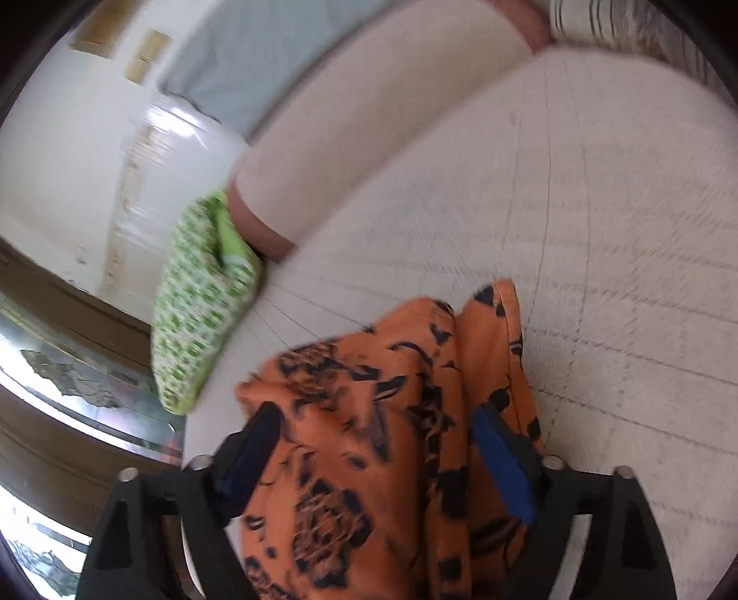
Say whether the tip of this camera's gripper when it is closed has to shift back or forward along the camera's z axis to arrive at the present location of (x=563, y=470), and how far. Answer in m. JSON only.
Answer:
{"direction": "back", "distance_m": 0.069}

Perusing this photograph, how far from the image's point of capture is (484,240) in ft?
0.692

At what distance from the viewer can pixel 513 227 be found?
19.4 centimetres

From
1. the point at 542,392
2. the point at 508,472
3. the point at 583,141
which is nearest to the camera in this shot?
the point at 508,472

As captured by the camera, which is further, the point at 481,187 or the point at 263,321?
the point at 263,321

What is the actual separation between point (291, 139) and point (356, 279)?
34.0 cm

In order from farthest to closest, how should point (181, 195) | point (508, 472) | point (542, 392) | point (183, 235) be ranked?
point (181, 195) > point (183, 235) > point (542, 392) > point (508, 472)

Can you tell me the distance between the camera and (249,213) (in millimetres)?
527

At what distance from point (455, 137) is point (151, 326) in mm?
1404

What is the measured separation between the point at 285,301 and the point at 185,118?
671 millimetres

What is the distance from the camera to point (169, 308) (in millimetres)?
535

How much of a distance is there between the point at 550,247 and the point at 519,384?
10.9 centimetres

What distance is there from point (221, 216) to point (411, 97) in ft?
1.775

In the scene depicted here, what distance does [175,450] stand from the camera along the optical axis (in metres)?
0.881

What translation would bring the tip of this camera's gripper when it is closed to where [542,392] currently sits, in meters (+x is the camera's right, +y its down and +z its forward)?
(0.095, 0.003, 0.008)

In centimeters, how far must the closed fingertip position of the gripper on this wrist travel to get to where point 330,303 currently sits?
22.8

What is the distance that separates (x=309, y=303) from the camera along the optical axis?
0.383m

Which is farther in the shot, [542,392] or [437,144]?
[437,144]

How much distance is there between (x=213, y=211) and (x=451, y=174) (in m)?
0.652

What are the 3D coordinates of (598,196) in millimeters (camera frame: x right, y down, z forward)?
(168, -95, 146)

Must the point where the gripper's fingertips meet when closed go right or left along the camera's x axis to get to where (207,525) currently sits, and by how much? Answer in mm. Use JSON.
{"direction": "left", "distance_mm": 39}

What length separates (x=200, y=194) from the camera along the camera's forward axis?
712 millimetres

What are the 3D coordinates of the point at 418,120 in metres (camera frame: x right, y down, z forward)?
(0.076, -0.345, 0.386)

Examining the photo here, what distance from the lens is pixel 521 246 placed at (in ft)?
0.602

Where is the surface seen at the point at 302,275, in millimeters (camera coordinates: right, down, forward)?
(-116, -78, 446)

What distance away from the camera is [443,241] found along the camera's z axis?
0.801ft

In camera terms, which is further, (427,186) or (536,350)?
(427,186)
